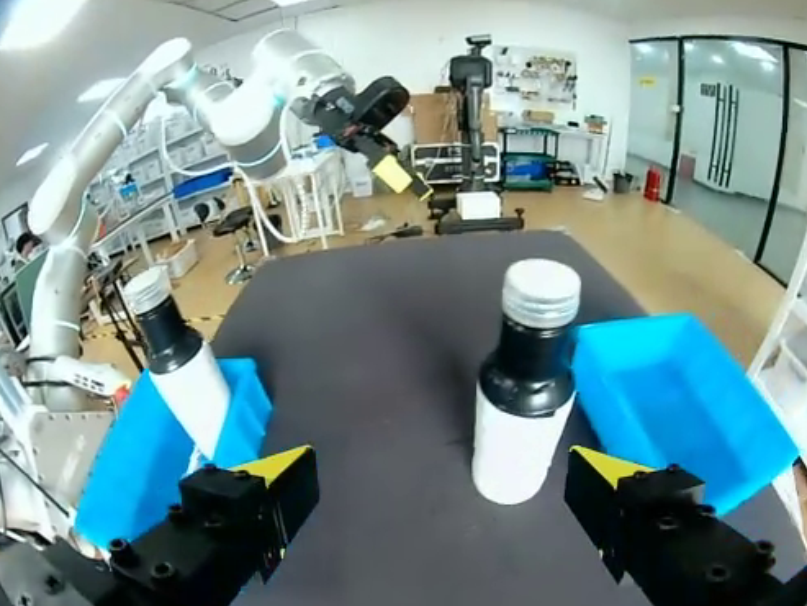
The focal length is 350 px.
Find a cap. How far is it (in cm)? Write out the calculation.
Pixel: (544, 289)
Opposite edges: (503, 293), (580, 293)
Size in the image = 580 - 503 = 77 px
True size ≈ 3.9 cm
Depth = focal length × true size / size in the image = 350 × 3.9 / 77 = 17.7 cm
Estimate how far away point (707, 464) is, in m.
0.268
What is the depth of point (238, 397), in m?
0.269
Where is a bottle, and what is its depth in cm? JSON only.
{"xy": [526, 387], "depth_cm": 19.1}
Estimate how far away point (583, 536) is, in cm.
23.6
